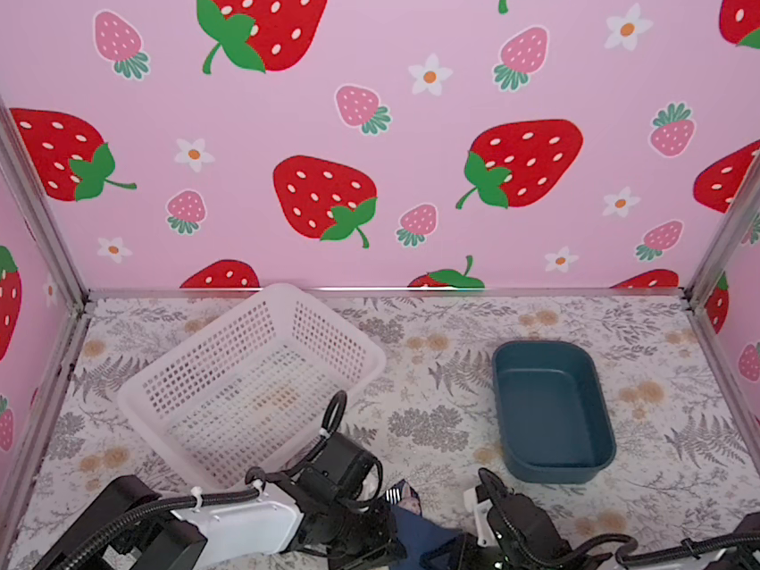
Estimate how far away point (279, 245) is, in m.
1.19
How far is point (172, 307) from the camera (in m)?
1.22
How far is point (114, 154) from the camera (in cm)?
105.9
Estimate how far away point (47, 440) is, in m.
1.05
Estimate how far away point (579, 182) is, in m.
1.10
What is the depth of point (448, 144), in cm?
104.7
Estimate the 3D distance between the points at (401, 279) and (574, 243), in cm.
32.7
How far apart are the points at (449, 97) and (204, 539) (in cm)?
76.2
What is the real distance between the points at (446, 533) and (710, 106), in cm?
76.6
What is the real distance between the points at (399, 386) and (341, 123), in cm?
43.7
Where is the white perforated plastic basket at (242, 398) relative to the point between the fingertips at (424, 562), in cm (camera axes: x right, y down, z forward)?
-28.2, -21.5, 17.9
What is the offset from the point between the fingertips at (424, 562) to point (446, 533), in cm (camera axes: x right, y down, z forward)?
3.4, -3.4, 2.2
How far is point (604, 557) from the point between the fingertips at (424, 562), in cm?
27.6
